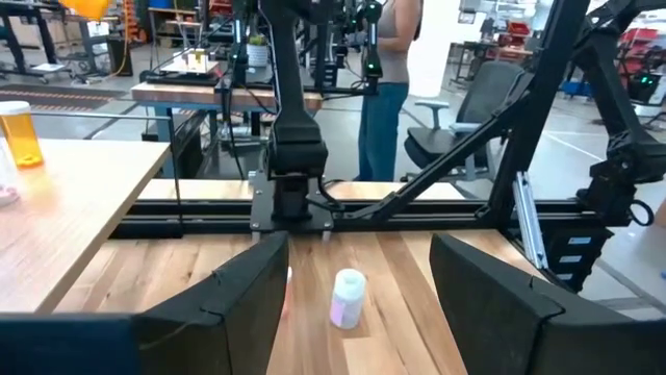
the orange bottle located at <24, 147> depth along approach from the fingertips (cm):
23
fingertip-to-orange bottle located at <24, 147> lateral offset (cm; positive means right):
-32
